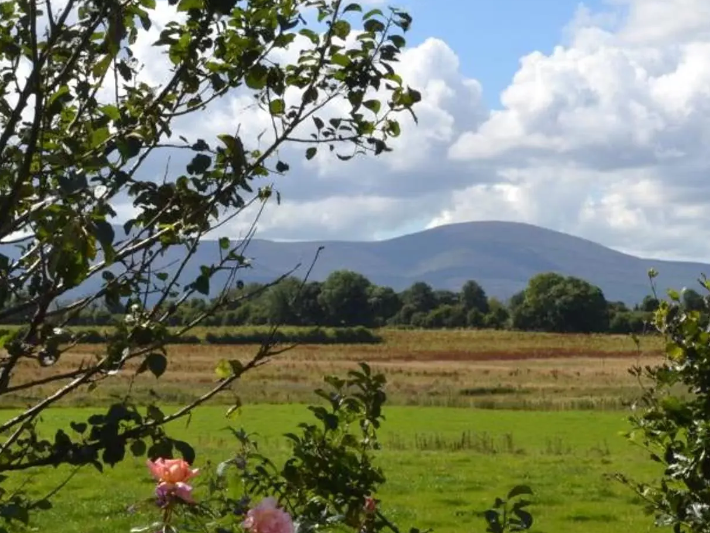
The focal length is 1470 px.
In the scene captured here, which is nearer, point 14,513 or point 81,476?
point 14,513

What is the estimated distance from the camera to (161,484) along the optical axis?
13.0ft

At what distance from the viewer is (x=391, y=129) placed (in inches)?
190

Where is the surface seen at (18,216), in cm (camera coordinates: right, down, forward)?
(-92, -14, 422)

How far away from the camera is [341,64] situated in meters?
4.71

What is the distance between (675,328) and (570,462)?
17973 millimetres

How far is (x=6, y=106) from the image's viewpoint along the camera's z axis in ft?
14.9

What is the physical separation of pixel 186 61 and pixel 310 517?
1.48 m

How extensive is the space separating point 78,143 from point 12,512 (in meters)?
1.05

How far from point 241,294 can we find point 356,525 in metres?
0.85

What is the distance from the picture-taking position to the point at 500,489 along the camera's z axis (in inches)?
837

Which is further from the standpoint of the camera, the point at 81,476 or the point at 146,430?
the point at 81,476

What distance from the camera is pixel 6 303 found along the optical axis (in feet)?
13.9

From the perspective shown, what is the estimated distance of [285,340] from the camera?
203 inches

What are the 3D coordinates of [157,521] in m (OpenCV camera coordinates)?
(-0.53, 0.70, 4.15)

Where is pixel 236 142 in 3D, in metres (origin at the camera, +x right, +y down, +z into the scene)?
(-0.35, -0.37, 4.49)

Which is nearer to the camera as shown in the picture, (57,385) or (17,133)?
(17,133)

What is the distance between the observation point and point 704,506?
7711 mm

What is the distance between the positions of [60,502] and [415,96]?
15614mm

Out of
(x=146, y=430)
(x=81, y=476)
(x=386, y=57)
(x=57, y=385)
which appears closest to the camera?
(x=146, y=430)

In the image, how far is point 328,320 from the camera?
183 ft

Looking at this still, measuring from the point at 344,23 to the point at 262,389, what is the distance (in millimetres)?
35216

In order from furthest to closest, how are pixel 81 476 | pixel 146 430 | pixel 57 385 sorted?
pixel 81 476
pixel 57 385
pixel 146 430
